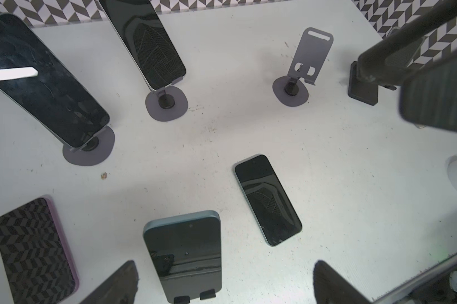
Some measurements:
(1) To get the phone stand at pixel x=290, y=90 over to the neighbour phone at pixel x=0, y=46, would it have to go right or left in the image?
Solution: left
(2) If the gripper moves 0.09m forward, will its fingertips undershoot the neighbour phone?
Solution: yes
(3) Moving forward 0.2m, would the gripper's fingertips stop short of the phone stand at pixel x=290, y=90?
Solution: yes
